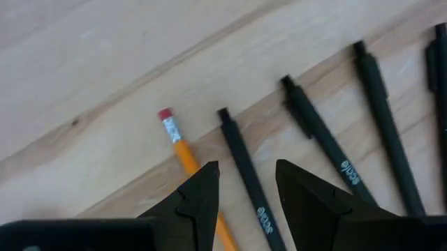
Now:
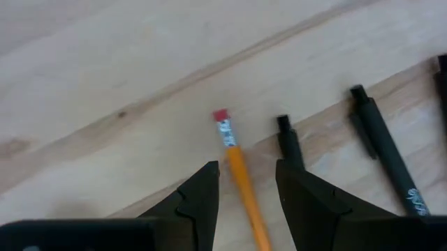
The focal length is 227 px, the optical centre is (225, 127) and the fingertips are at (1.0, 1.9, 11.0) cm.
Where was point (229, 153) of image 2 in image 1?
[176, 147]
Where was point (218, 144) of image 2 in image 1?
[166, 141]
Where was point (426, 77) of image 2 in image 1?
[346, 63]
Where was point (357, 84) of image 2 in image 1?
[286, 74]
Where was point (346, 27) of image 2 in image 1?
[271, 25]
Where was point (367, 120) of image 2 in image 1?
[298, 105]
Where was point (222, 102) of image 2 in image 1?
[166, 102]
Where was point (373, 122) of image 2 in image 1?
[303, 106]
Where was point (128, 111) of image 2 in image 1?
[80, 119]
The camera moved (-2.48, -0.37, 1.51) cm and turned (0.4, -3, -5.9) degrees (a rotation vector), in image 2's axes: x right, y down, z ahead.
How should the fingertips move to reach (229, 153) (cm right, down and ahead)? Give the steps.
In image 1: (176, 147)
Lens distortion: small
With the camera's turn undone = (176, 147) rotated by (-0.4, 3, 5.9) degrees = (186, 144)
Parallax in x = 186 − 229 = -43 px
Pixels from centre = 186 − 225 = -39 px
Depth = (focal length × move right − pixels from centre × move ahead) / parallax = (227 × (-2.48) − (-39) × 1.51) / (-43) = (-562.96 − (-58.89)) / (-43) = -504.07 / (-43) = 11.7 cm
Right of the camera = (x − centre x) × depth / focal length = (229 − 225) × 11.7 / 227 = 0.2 cm
Down from the camera = (y − centre y) × depth / focal length = (153 − 127) × 11.7 / 227 = 1.3 cm
From the fingertips = (right, down, depth) − fingertips = (0.2, 1.3, 11.7) − (1.0, 1.9, 11.0) = (-0.8, -0.6, 0.7) cm
Is that point where the fingertips would close? maybe
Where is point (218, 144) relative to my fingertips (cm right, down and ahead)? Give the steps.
In image 1: (166, 141)
Lens distortion: small
With the camera's turn undone = (166, 141) rotated by (-0.4, 3, 5.9) degrees = (177, 137)
Parallax in x = 177 − 218 = -41 px
Pixels from centre = 177 − 225 = -48 px
Depth = (focal length × move right − pixels from centre × move ahead) / parallax = (227 × (-2.48) − (-48) × 1.51) / (-41) = (-562.96 − (-72.48)) / (-41) = -490.48 / (-41) = 12.0 cm
Right of the camera = (x − centre x) × depth / focal length = (218 − 225) × 12.0 / 227 = -0.4 cm
Down from the camera = (y − centre y) × depth / focal length = (144 − 127) × 12.0 / 227 = 0.9 cm
From the fingertips = (right, down, depth) − fingertips = (-0.4, 0.9, 12.0) − (1.0, 1.9, 11.0) = (-1.4, -1.0, 1.0) cm
Is that point where the fingertips would close? maybe
